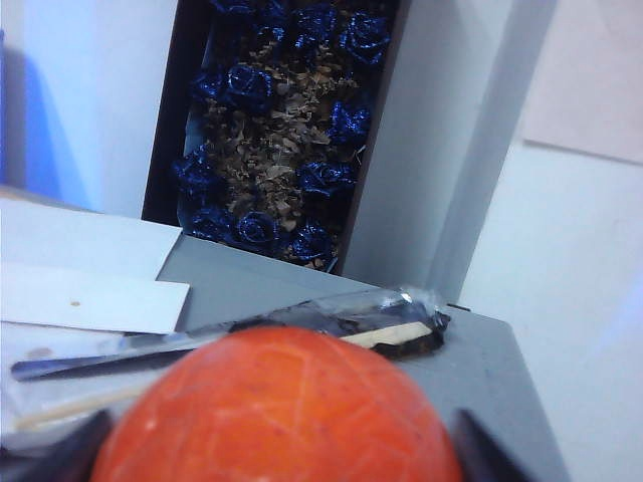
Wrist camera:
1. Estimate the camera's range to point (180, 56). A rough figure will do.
Its depth is about 45 cm.
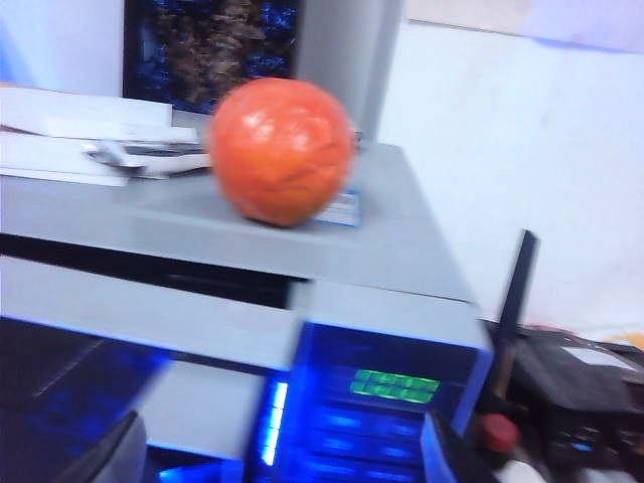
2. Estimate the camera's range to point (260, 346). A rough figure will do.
Its depth is about 16 cm.
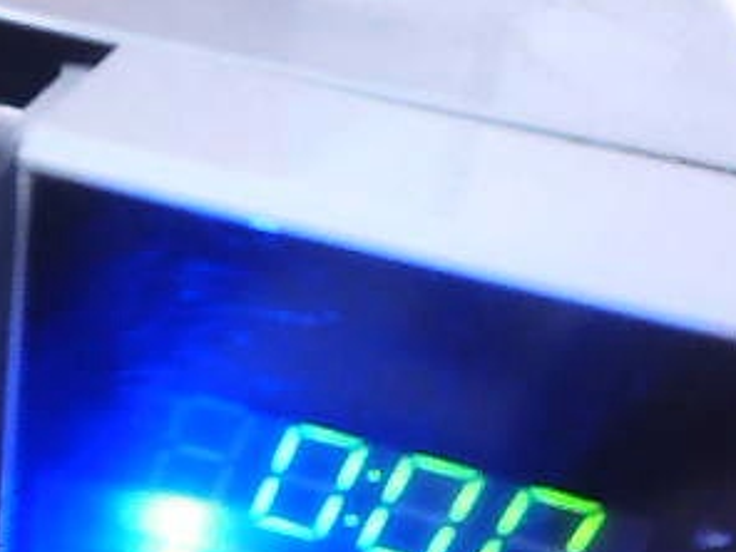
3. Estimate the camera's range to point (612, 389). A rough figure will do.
Its depth is about 10 cm.
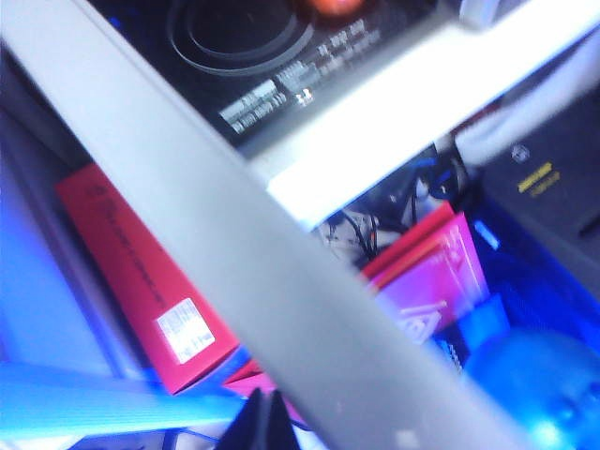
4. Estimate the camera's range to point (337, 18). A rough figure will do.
Its depth is about 42 cm.
